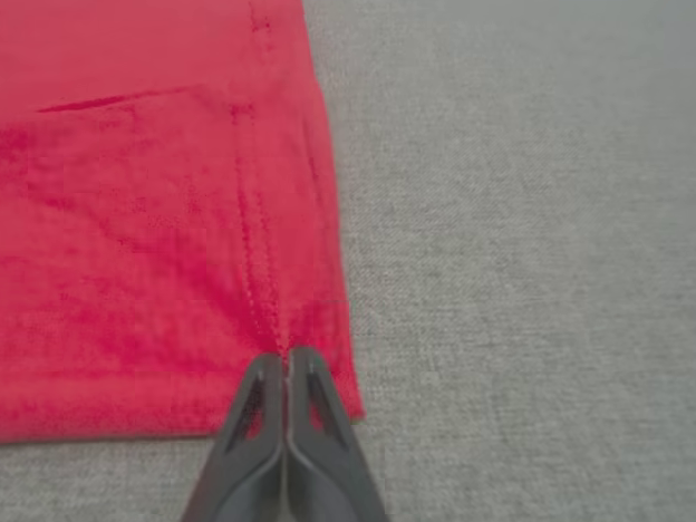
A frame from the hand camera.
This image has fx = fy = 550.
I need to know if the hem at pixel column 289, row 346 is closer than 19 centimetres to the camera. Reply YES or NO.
YES
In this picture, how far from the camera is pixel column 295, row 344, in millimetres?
Depth: 101 millimetres.
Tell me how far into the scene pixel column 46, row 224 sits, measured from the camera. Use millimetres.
It's 116 millimetres away.
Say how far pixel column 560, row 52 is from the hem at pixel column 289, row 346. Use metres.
Around 0.147 metres.
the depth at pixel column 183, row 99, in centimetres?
Roughly 14.1 centimetres from the viewpoint.
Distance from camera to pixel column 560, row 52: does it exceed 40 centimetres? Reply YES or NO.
NO
